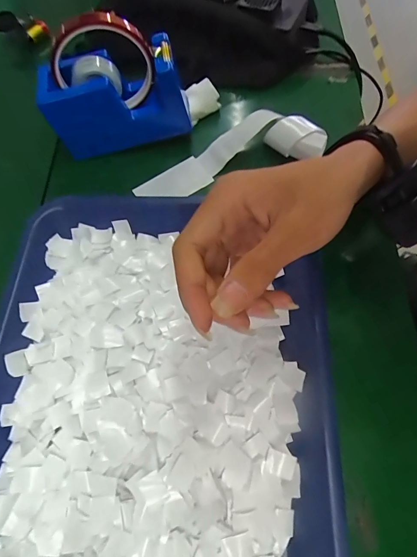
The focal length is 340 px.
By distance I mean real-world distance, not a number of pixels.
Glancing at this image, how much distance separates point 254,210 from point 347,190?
5.6cm

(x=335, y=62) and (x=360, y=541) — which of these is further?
(x=335, y=62)

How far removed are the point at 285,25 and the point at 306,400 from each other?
15.66 inches

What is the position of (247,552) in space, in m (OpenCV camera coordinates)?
(0.025, 0.173, 0.218)

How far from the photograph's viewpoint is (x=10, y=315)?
26.5cm

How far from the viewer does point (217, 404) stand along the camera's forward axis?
0.809 feet

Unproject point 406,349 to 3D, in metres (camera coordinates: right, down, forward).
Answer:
(0.168, 0.060, 0.292)

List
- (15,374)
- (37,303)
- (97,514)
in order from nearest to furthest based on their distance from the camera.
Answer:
(97,514), (15,374), (37,303)

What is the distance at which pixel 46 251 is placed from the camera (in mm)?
303

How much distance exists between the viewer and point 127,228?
31.4 centimetres

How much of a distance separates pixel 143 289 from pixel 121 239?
0.055 m

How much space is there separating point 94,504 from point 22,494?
0.157 ft

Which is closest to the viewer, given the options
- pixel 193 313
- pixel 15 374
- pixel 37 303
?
pixel 193 313

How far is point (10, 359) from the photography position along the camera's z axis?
258mm

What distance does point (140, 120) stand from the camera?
0.346m

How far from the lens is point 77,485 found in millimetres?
229

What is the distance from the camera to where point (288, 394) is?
250 mm

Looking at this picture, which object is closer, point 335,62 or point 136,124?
point 136,124

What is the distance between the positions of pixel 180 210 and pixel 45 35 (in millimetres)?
343

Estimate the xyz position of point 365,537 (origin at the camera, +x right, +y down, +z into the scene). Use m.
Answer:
(0.104, 0.172, 0.229)

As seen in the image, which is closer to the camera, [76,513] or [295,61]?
[76,513]

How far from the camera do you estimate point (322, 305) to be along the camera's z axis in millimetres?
252

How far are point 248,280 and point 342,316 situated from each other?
169 millimetres
